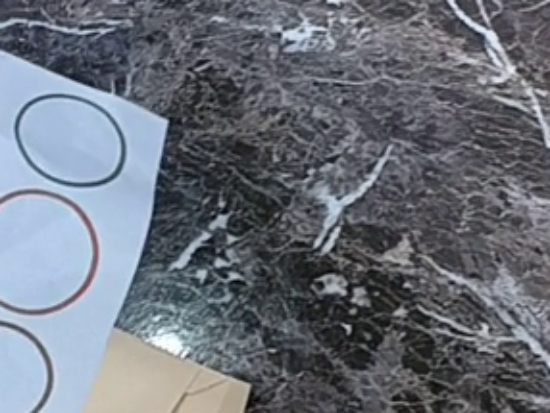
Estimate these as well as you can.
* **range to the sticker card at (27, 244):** 15.7 cm
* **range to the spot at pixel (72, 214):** 16.2 cm
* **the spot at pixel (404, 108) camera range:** 34.9 cm
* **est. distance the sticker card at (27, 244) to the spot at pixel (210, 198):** 18.5 cm
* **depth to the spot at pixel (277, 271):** 31.4 cm
